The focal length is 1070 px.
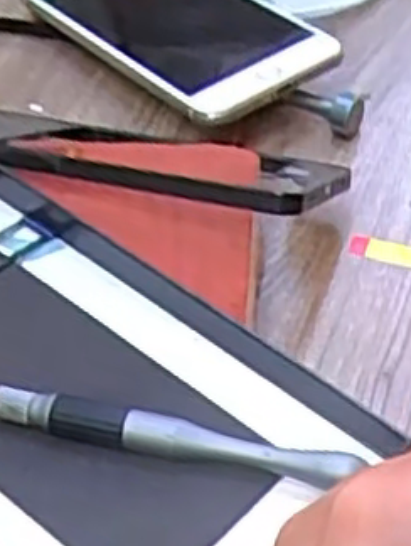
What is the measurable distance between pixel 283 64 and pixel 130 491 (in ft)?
0.742

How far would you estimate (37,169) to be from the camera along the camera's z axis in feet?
1.293

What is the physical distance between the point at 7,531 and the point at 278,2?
0.315 m

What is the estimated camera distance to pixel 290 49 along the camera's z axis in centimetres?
46.1

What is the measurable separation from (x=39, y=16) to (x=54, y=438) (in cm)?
28.0

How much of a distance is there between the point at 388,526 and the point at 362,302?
0.224m

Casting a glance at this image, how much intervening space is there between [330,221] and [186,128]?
7.8 cm

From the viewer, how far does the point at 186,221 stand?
0.381 m

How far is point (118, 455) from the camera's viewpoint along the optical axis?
305 millimetres

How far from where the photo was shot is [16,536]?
292 millimetres

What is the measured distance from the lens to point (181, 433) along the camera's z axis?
0.299m

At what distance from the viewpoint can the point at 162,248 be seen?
0.381 meters

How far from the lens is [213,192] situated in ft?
1.218

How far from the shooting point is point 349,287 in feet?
1.341

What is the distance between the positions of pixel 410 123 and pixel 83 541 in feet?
0.855

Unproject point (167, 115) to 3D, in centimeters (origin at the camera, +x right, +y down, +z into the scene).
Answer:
(-1.6, -6.8, 47.8)

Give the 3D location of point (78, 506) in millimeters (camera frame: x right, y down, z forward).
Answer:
(-35, 65, 296)

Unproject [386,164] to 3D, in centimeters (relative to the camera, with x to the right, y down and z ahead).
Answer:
(7.7, -4.6, 45.4)
